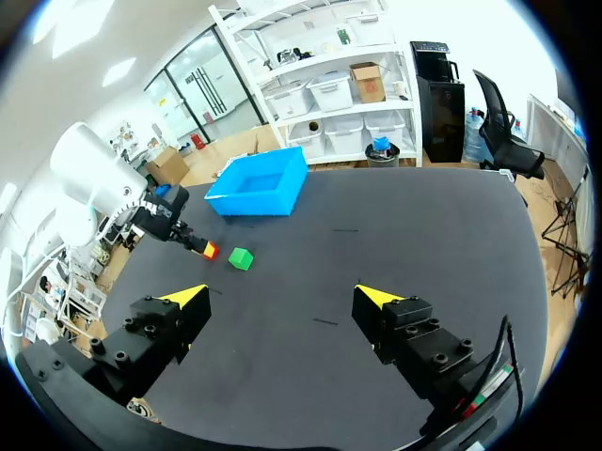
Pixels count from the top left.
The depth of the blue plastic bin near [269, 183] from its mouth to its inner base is 7 centimeters.
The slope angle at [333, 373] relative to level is 0 degrees.
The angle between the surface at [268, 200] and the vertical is 1 degree.
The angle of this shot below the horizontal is 46 degrees.
